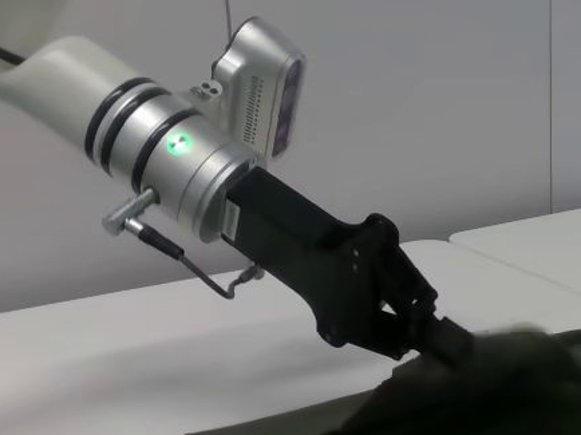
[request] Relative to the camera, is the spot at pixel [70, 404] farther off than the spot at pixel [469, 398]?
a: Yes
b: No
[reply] a
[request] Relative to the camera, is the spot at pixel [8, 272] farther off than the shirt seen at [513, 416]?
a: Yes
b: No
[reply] a
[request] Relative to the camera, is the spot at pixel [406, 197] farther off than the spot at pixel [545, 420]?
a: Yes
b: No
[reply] a
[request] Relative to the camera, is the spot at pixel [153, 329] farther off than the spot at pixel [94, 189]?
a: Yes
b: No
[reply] b
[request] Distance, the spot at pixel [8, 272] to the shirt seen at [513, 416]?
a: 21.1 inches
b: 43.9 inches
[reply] a
